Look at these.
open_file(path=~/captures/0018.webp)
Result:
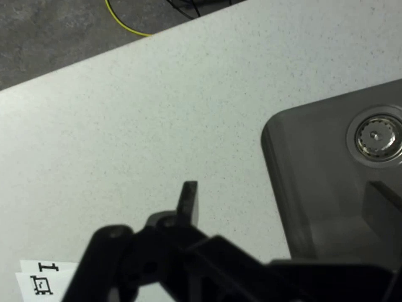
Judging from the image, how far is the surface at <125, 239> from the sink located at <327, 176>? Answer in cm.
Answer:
53.3
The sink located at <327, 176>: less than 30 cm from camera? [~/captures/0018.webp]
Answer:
No
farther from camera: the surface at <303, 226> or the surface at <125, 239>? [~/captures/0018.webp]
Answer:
surface at <303, 226>
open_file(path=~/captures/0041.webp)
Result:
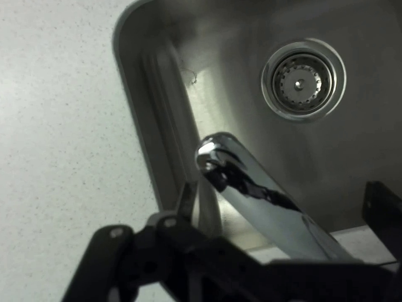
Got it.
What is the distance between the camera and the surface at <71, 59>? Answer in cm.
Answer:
32.3
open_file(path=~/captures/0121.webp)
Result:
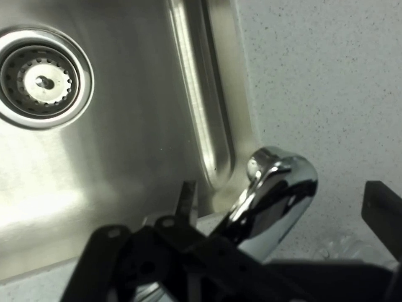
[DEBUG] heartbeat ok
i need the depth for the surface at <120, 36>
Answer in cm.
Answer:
38.2
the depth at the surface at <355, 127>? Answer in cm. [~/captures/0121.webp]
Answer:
29.9
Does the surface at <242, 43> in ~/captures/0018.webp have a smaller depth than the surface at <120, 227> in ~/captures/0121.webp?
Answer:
No
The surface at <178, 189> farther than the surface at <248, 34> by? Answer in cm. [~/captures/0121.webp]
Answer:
15.3
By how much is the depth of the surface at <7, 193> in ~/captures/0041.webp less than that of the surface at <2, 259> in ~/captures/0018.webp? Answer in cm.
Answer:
25.4
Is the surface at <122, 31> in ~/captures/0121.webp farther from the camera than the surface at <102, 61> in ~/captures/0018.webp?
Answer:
No
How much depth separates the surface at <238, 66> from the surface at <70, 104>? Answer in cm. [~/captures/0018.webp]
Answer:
8.3
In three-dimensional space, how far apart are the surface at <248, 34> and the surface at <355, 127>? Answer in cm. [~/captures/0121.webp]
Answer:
14.3
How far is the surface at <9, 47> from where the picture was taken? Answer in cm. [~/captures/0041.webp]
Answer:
33.7
